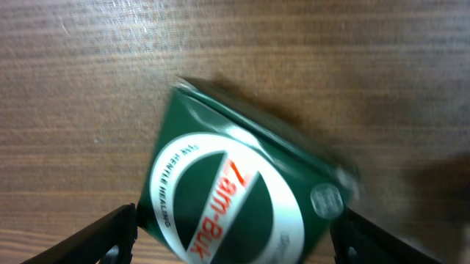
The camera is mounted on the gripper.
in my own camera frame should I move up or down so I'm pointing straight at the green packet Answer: up
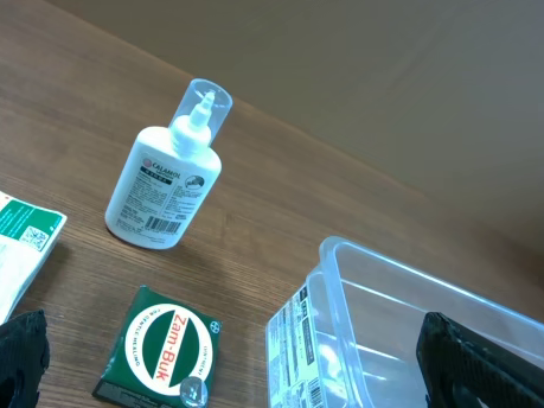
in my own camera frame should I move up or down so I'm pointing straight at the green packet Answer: down
